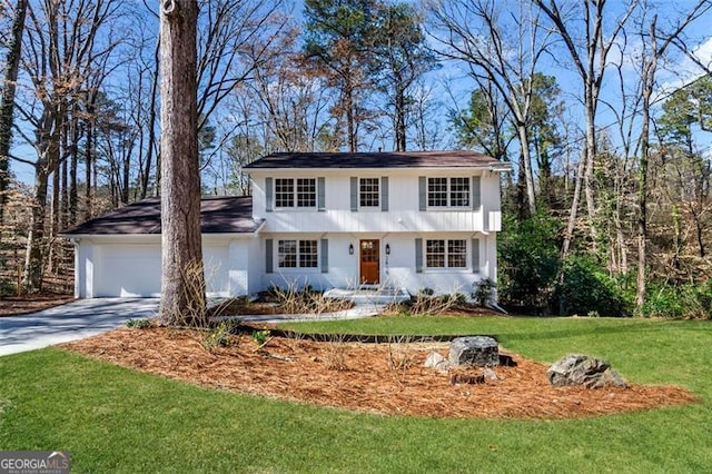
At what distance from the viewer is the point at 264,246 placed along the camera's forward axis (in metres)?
15.8

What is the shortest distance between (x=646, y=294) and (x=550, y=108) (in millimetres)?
14604

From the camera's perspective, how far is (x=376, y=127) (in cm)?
2395

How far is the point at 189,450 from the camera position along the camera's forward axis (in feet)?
11.2

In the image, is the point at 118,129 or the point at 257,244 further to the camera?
the point at 118,129

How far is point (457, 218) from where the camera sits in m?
15.3

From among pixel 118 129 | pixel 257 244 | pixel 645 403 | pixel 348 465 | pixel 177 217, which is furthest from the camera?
pixel 118 129

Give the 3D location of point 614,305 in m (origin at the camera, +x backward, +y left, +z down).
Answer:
(-15.36, -9.38, 2.48)

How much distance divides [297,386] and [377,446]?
5.52 ft

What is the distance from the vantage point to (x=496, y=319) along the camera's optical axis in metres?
11.6

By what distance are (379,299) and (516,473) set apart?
10688 millimetres

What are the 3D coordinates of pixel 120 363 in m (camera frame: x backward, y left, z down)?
(-5.48, 3.04, 1.63)

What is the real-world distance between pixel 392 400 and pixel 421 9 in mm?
21899

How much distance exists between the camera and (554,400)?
192 inches

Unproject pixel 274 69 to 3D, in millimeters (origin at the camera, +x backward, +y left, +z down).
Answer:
(-22875, 4415, -9040)

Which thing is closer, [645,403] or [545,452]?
[545,452]

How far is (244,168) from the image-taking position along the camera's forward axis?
50.1 feet

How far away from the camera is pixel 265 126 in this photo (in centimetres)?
2648

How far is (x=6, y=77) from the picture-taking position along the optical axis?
13.0 m

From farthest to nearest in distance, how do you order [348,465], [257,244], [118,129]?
[118,129]
[257,244]
[348,465]

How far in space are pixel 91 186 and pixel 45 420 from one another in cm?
2632

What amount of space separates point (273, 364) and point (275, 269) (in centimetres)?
1014

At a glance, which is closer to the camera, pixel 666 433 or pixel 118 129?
pixel 666 433
